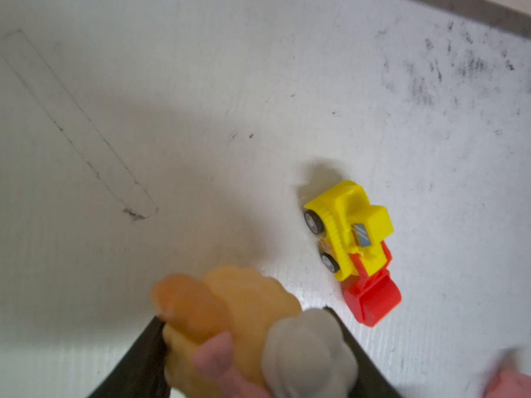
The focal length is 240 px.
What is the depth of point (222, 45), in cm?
11.5
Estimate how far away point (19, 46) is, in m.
0.097
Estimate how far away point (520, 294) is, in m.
0.168
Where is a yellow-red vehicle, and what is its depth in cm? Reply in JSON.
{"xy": [352, 226], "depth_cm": 10.9}
